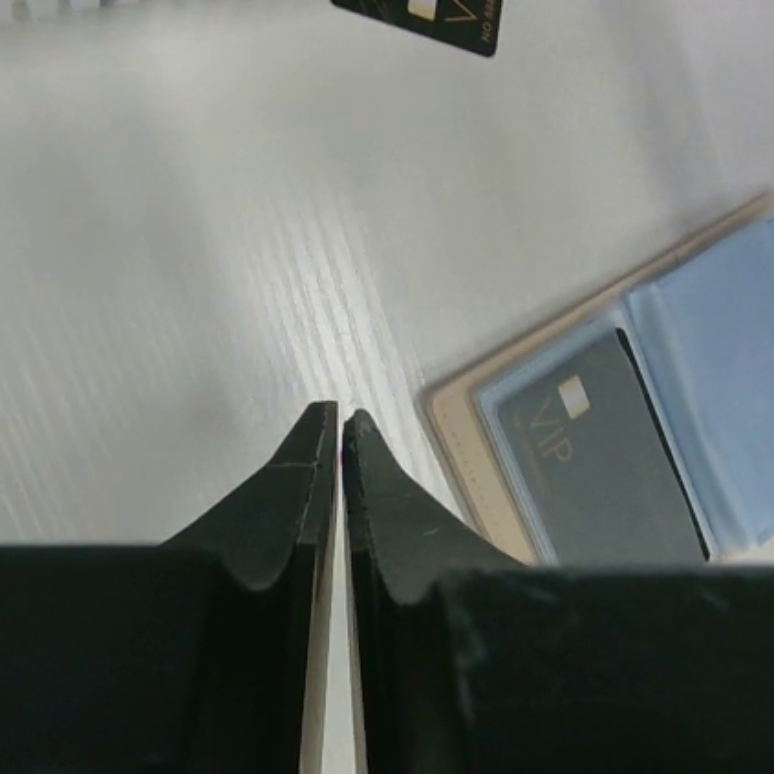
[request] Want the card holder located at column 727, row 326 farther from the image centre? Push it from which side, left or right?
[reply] left
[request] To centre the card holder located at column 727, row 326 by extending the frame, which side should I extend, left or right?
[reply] right
